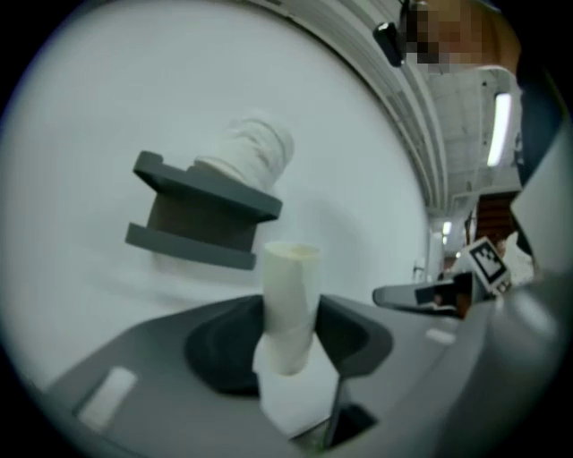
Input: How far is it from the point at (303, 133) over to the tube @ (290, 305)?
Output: 37.2 cm
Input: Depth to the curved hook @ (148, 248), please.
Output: No curved hook in view, so I can't say.
